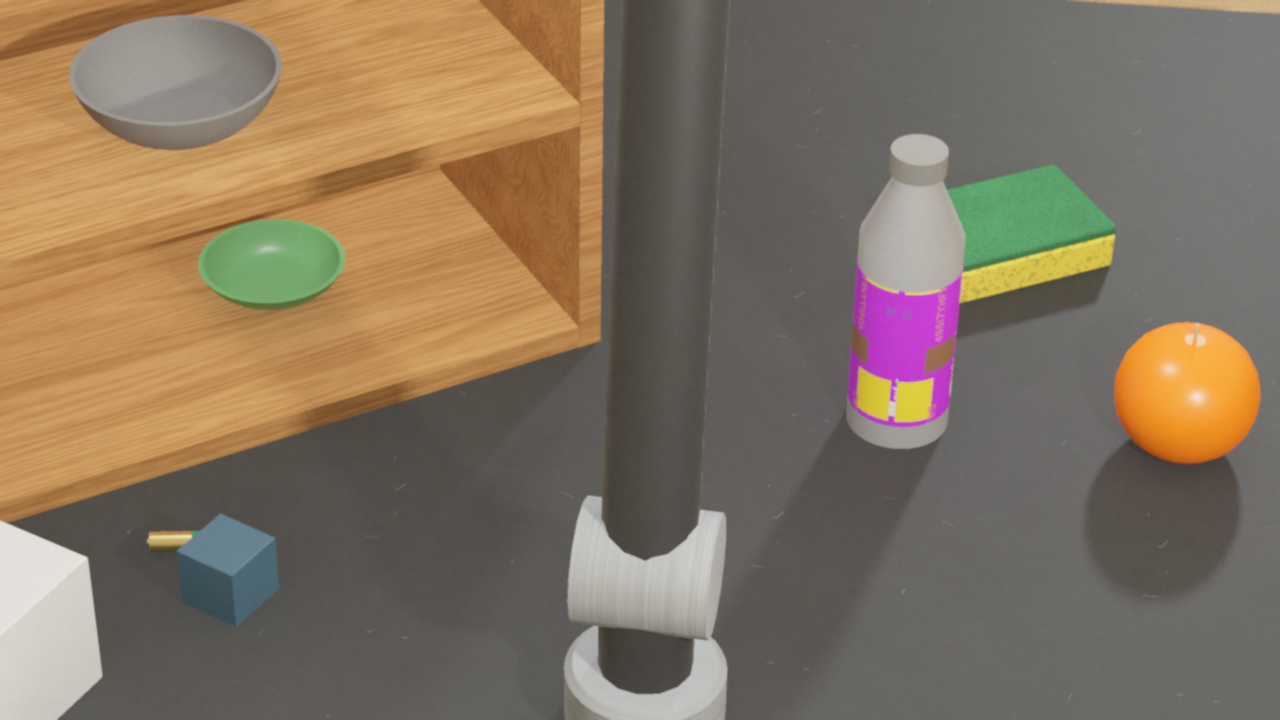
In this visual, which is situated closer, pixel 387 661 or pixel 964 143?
pixel 387 661

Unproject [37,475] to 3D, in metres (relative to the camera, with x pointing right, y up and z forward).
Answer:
(-0.320, -0.061, 1.590)

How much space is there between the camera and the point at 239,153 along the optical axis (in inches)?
61.82

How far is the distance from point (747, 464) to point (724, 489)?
25mm

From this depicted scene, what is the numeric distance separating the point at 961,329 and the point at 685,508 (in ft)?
1.313

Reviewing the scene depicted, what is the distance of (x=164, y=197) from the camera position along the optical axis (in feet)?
5.040

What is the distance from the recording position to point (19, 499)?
1.575 metres

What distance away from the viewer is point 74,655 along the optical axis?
1.456 m

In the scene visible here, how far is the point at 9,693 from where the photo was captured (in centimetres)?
141.6

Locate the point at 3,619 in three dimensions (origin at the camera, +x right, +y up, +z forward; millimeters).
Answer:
(-298, -121, 1401)

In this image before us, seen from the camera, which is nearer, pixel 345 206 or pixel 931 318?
pixel 931 318

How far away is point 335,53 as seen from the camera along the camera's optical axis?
1.653 metres

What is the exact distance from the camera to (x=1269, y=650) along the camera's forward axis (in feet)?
4.972

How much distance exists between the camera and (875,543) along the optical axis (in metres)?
1.577

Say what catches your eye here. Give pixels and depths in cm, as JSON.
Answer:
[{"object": "sponge", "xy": [1028, 231], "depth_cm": 176.2}]

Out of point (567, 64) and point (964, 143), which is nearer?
point (567, 64)

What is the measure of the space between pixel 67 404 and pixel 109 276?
0.399ft
